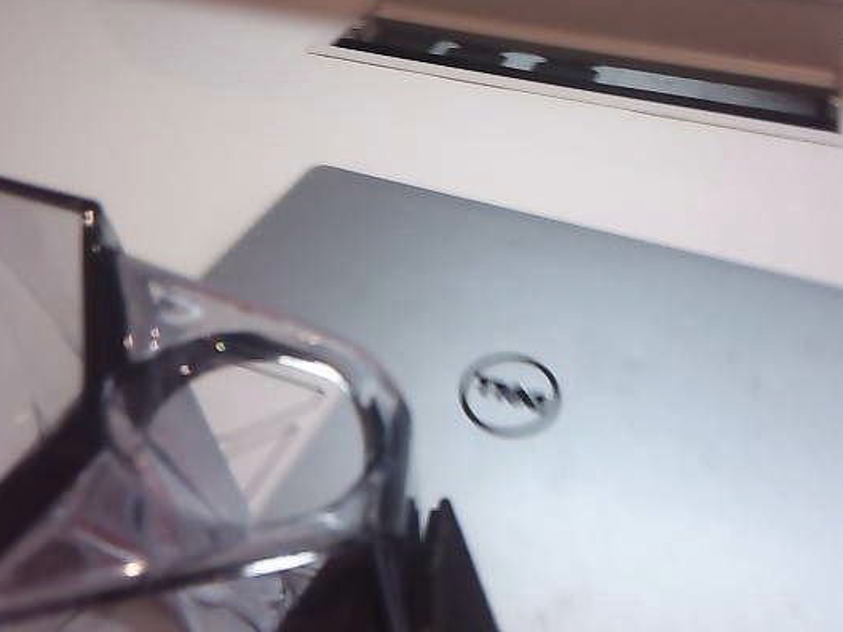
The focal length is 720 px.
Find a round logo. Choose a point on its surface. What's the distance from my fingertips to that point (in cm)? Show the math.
Where the fingertips would meet: at (409, 529), depth ≈ 9.6 cm
Round logo: at (508, 391), depth ≈ 29.2 cm
Ahead = object depth − fingertip depth = 29.2 − 9.6 = 19.6 cm
Right of the fingertips ≈ 2.2 cm
Down from the fingertips ≈ 2.1 cm
Distance = √(ahead² + right² + down²) = √(19.6² + 2.2² + 2.1²) = 19.8 cm
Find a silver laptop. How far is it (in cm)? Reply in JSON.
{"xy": [671, 439], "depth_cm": 27.5}
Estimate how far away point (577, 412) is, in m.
0.285
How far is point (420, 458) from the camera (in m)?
0.270
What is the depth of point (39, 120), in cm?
49.0
